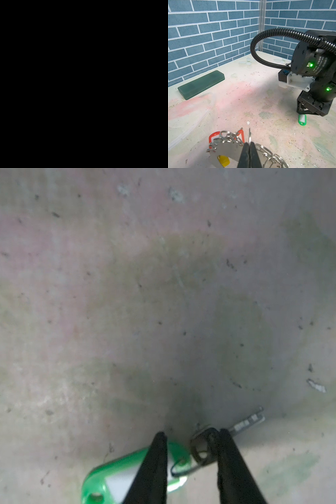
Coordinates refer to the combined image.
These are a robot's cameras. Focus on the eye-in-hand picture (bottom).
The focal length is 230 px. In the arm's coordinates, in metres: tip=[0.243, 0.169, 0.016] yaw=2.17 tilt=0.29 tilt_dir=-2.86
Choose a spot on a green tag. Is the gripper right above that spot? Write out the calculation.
Green tag: at (107, 481)
Spot straight below the gripper: (186, 431)
Offset right in the image: about -0.035 m
Offset up in the image: about -0.019 m
Image right, in the arm's axes = (cos(yaw), sin(yaw)) = (cos(2.17), sin(2.17)) = (-0.564, 0.826)
Image up, in the arm's axes = (-sin(yaw), cos(yaw)) = (-0.826, -0.564)
Move = offset right * image right + offset up * image up = -0.035 * (-0.564, 0.826) + (-0.019) * (-0.826, -0.564) = (0.035, -0.018) m
Target = tip + move = (0.243, 0.169) + (0.035, -0.018) = (0.278, 0.151) m
Distance to move = sqrt(0.035^2 + (-0.018)^2) = 0.039 m
Lined up (within 0.02 m)? 0.039 >= 0.02, so no
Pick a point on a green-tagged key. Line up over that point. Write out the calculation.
Green-tagged key: at (246, 421)
Spot straight below the gripper: (186, 431)
Offset right in the image: about 0.028 m
Offset up in the image: about 0.002 m
Image right, in the arm's axes = (cos(yaw), sin(yaw)) = (cos(2.17), sin(2.17)) = (-0.564, 0.826)
Image up, in the arm's axes = (-sin(yaw), cos(yaw)) = (-0.826, -0.564)
Move = offset right * image right + offset up * image up = 0.028 * (-0.564, 0.826) + 0.002 * (-0.826, -0.564) = (-0.017, 0.022) m
Target = tip + move = (0.243, 0.169) + (-0.017, 0.022) = (0.226, 0.191) m
Distance to move = sqrt((-0.017)^2 + 0.022^2) = 0.028 m
Lined up already (within 0.02 m)? 0.028 >= 0.02, so no
